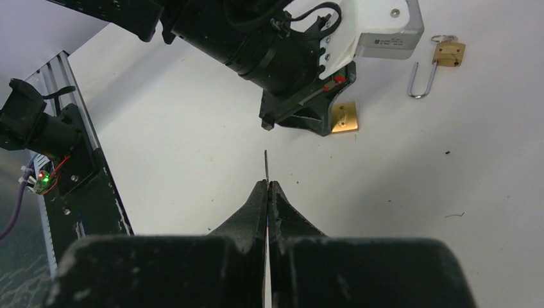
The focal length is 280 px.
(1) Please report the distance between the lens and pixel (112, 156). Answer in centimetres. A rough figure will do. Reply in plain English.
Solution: From the lens, pixel (112, 156) is about 45 centimetres away.
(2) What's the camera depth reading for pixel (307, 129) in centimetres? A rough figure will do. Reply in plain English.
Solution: The range from the camera to pixel (307, 129) is 33 centimetres.
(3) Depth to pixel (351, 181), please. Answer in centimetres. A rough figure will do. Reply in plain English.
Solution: Pixel (351, 181) appears at a camera distance of 31 centimetres.
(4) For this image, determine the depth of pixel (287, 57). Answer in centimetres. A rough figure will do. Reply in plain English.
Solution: The distance between the camera and pixel (287, 57) comes out to 22 centimetres.
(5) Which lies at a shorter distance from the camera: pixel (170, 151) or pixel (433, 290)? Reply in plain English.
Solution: Measured from the camera, the closer of pixel (170, 151) and pixel (433, 290) is pixel (433, 290).
